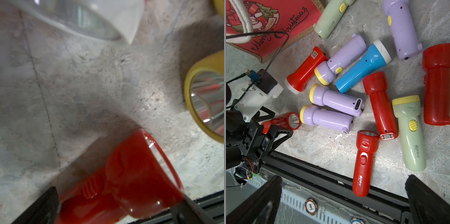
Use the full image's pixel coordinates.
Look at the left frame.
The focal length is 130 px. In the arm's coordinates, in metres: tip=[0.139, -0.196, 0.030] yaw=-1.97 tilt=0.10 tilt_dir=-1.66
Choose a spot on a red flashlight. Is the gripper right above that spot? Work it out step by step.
Red flashlight: at (130, 180)
Going straight down, the gripper lands at: (113, 191)
Error right in the image: about 0.009 m
Error up in the image: about 0.021 m
Image right, in the arm's axes = (cos(yaw), sin(yaw)) = (cos(-1.97), sin(-1.97)) = (-0.389, -0.921)
Image up, in the arm's axes = (-sin(yaw), cos(yaw)) = (0.921, -0.389)
Move = error right * image right + error up * image up = 0.009 * (-0.389, -0.921) + 0.021 * (0.921, -0.389) = (0.016, -0.016) m
Goal = tip + move = (0.139, -0.196) + (0.016, -0.016) = (0.155, -0.212) m
Distance to move = sqrt(0.016^2 + (-0.016)^2) = 0.023 m
Lined up (within 0.02 m)? 0.023 >= 0.02, so no
